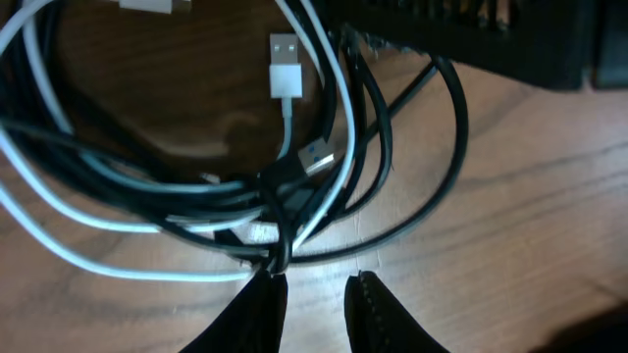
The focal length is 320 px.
What is the depth value of pixel [382, 188]? Give it in inches. Leave out the unit. Answer: 6.4
How far do you reckon pixel [398, 149] is from pixel [305, 246]? Give it in inches. Leave out the unit. Answer: 2.7
Next, the distance between pixel [184, 117] and pixel [382, 188]. Give it in inches. Leave out the unit. Answer: 3.9
How far would I have to move to get from pixel [12, 160] to pixel [190, 182] in a straight line? Give it in inches. Leave out the unit. Answer: 2.5
